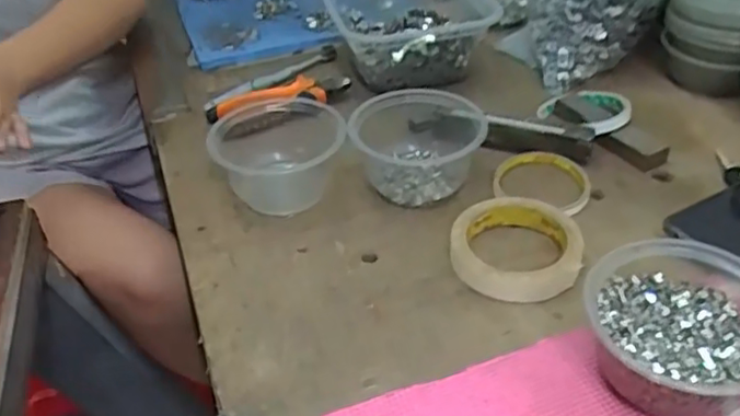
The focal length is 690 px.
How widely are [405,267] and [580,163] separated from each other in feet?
0.689

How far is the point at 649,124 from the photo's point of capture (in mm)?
675

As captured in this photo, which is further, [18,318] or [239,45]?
[239,45]

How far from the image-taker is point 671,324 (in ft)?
1.415

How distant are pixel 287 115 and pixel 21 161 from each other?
39.8 cm

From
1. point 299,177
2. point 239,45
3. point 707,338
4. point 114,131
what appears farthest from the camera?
point 114,131

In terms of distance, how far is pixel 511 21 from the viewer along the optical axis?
874 millimetres

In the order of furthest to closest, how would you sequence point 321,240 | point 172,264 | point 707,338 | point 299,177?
point 172,264, point 299,177, point 321,240, point 707,338

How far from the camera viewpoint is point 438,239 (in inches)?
21.47

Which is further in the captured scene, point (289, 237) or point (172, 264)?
point (172, 264)

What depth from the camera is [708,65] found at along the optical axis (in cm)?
68.6

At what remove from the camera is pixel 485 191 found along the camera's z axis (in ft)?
1.970

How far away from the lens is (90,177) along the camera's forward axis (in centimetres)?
91.4

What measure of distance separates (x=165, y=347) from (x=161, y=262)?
0.124m

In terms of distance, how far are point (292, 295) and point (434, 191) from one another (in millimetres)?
161

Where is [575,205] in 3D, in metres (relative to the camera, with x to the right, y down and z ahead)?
(0.173, -0.002, 0.580)

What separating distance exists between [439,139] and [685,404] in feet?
1.104

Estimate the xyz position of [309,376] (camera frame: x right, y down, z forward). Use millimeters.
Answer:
(-41, 113, 464)

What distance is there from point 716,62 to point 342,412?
1.691 ft

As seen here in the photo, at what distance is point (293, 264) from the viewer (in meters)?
0.542

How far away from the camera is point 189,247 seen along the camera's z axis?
1.862 feet

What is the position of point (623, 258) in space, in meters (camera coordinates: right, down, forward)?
(0.163, 0.033, 0.442)
